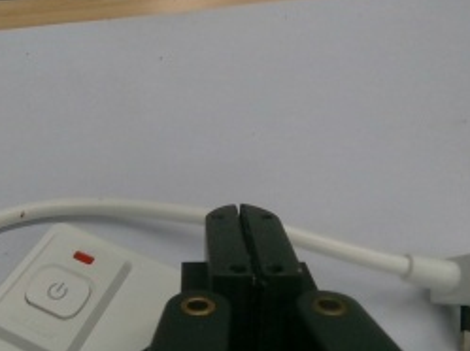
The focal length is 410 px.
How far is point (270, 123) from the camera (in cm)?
23.1
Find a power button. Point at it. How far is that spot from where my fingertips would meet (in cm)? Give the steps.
Where the fingertips would meet: at (231, 244), depth ≈ 11.4 cm
Power button: at (59, 289), depth ≈ 12.3 cm
Ahead = object depth − fingertip depth = 12.3 − 11.4 = 0.9 cm
Right of the fingertips ≈ -5.1 cm
Down from the fingertips ≈ 1.4 cm
Straight-line distance = √(ahead² + right² + down²) = √(0.9² + (-5.1)² + 1.4²) = 5.4 cm
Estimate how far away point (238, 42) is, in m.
0.287
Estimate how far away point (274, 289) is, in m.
0.077
